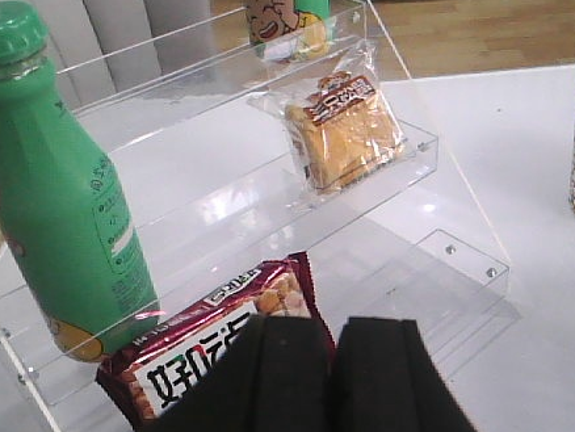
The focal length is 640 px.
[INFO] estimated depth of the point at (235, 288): 41 centimeters
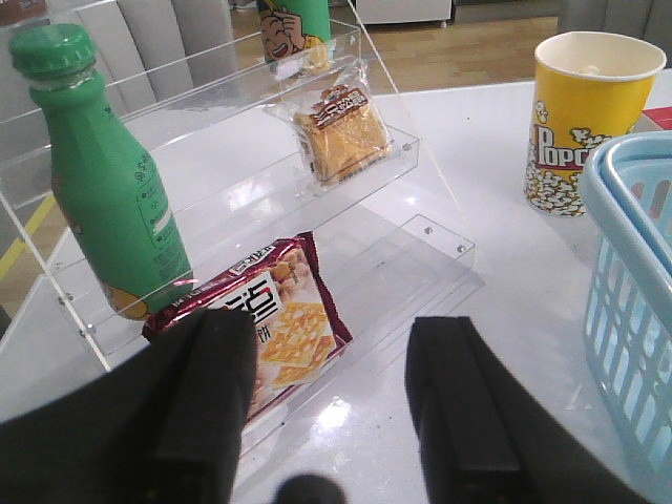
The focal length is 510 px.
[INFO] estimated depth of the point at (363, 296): 53 centimeters
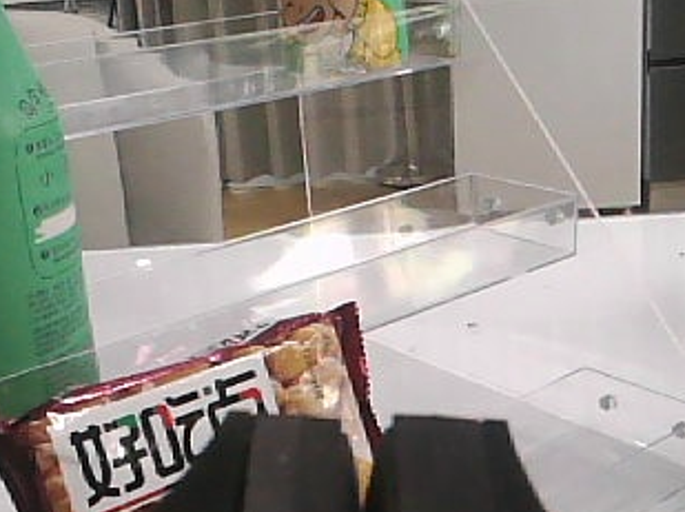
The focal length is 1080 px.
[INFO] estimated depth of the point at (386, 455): 10 centimeters
